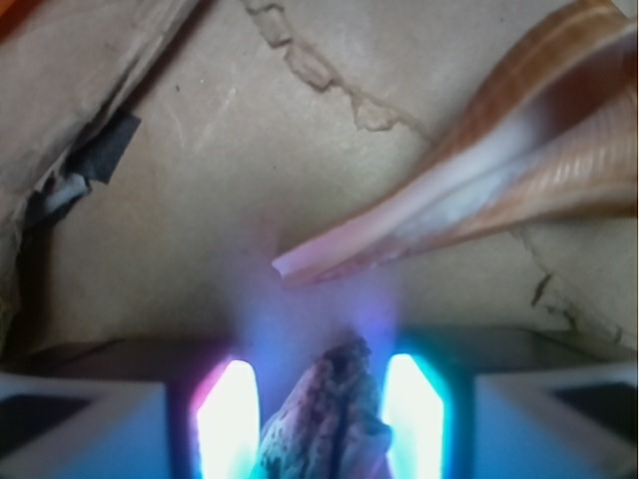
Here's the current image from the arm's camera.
the tan seashell @ column 519, row 170 distance to camera: 5.3cm
straight-line distance point column 170, row 331 to the tan seashell @ column 519, row 170: 6.8cm
spatial distance point column 367, row 155 to point column 159, row 300: 4.6cm
estimated depth of point column 122, row 233: 5.9cm
point column 297, row 228 z distance from camera: 5.8cm
point column 500, row 277 distance to camera: 5.7cm
